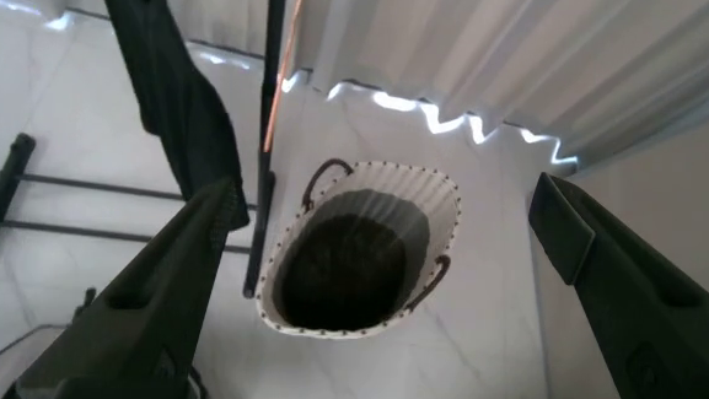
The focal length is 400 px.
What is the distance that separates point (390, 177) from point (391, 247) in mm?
303

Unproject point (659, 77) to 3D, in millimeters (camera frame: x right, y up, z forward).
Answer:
(1000, 400, 1284)

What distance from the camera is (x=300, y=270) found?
3.935 feet

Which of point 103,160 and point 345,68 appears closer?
point 103,160

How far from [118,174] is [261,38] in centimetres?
65.7

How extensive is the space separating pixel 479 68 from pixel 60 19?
141.5cm

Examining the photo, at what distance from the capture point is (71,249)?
3.636 feet

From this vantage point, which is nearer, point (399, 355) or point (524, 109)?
point (399, 355)

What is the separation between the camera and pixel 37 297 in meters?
1.048

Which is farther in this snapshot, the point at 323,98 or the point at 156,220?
the point at 323,98

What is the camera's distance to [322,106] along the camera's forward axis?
1.463 m

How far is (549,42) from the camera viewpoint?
45.86 inches

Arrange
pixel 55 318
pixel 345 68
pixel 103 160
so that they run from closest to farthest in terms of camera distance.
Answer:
pixel 55 318 → pixel 103 160 → pixel 345 68

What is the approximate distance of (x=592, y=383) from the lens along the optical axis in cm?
113.8

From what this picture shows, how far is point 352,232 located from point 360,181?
0.290 meters

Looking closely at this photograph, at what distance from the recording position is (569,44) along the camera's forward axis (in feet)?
3.762

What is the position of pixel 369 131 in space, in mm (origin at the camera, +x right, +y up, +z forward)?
(55, 249, 1469)

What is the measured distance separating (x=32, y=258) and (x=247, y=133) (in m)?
0.706

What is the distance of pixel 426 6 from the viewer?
44.31 inches

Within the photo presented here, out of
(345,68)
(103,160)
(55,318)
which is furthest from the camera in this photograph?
(345,68)

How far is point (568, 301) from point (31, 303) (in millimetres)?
1561

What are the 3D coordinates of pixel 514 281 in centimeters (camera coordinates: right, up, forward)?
(56.0, -28.9, 138.8)

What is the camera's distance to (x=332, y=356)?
1.163 metres
